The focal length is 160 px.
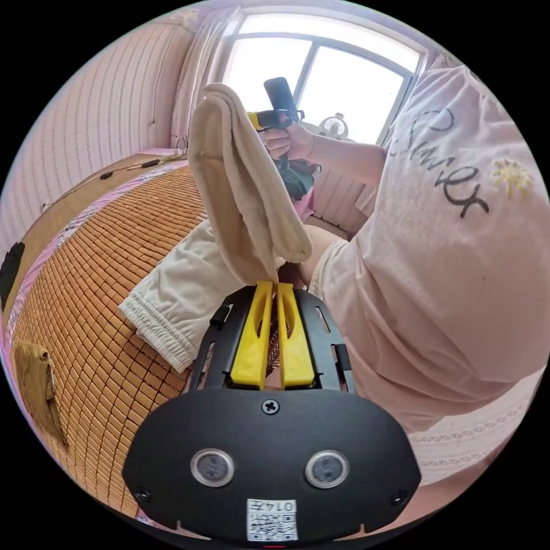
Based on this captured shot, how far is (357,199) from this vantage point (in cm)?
147.4

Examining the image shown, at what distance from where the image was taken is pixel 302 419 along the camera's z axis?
42mm

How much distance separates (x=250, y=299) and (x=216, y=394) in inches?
2.42

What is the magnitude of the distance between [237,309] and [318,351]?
5.1cm

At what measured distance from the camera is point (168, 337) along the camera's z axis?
0.246 metres

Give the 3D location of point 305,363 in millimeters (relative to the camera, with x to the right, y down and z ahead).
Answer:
(13, 37, 66)

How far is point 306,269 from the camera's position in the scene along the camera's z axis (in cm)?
46.4

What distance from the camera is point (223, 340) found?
74 mm

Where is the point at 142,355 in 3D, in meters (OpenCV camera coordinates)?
(-0.279, 0.155, 0.242)

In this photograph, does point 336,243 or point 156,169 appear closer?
point 336,243

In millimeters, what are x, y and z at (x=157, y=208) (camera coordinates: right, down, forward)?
(-506, -307, 529)

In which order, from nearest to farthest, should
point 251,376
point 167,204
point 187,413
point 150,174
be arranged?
point 187,413 < point 251,376 < point 167,204 < point 150,174

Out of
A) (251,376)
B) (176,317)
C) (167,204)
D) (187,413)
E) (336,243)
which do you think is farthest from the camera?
(167,204)

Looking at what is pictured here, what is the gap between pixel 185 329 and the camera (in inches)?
10.60

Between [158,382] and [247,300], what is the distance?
30.6cm

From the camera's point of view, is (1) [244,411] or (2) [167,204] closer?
(1) [244,411]

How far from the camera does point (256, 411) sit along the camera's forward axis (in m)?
0.044

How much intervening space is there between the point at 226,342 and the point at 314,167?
94.0 centimetres

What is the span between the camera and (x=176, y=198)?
1.952ft

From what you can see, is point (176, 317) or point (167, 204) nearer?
point (176, 317)

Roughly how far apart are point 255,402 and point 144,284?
0.381 metres

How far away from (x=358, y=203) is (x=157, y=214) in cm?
175.7

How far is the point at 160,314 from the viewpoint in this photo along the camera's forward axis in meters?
0.260
